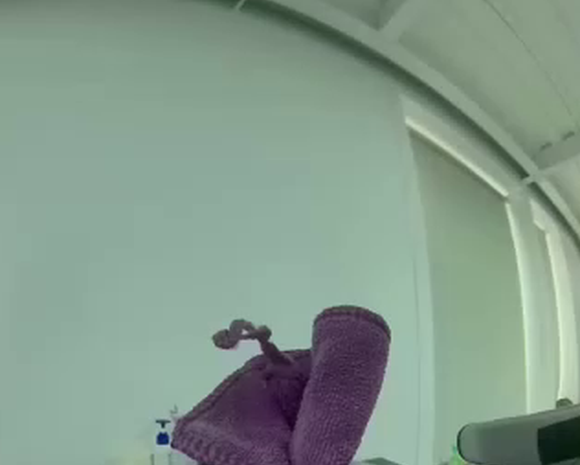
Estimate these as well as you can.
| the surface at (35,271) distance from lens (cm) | 55.7 |
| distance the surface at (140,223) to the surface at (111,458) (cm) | 62.1 |
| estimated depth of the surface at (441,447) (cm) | 107.0 |
